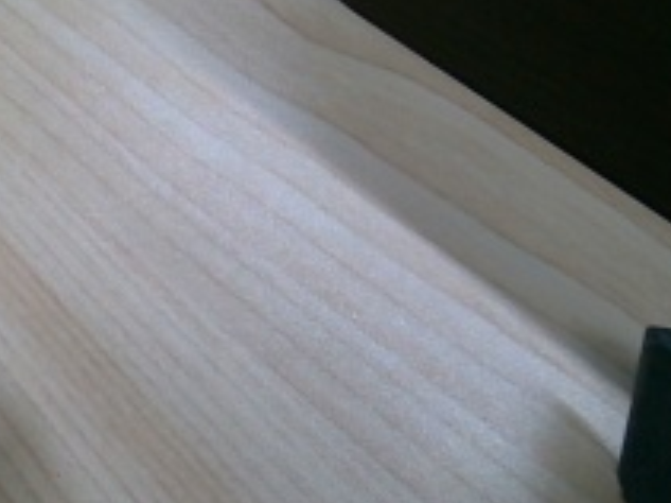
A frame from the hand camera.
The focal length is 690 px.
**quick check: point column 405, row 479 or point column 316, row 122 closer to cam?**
point column 405, row 479

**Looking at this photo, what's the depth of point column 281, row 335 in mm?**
~104 mm

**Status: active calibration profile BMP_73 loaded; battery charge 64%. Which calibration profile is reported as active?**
The active calibration profile is BMP_73.

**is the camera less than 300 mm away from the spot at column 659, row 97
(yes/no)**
yes

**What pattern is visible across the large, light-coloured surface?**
Diagonal grain lines

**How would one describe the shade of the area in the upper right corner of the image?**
Very dark, nearly black

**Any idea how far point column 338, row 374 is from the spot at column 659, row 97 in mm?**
~62 mm

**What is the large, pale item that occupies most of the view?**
It is a wooden surface.

